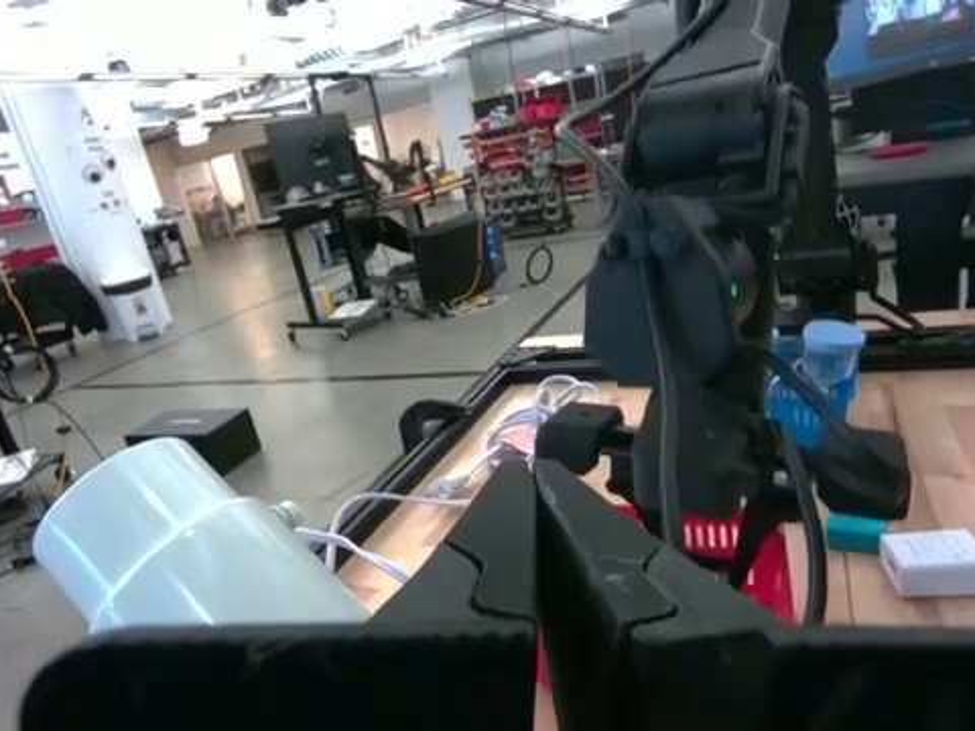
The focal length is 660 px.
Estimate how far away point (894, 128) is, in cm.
108.8
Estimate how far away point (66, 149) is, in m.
4.57
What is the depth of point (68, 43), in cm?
475.9
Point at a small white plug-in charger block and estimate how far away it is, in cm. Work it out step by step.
Location: (939, 565)
Edge pixels: (937, 530), (939, 595)
Size in pixels = sqrt((939 - 937)^2 + (595 - 530)^2) = 65 px
Actual size: about 3.8 cm
Distance = focal length * actual size / size in pixels = 660 * 3.8 / 65 = 38.6 cm
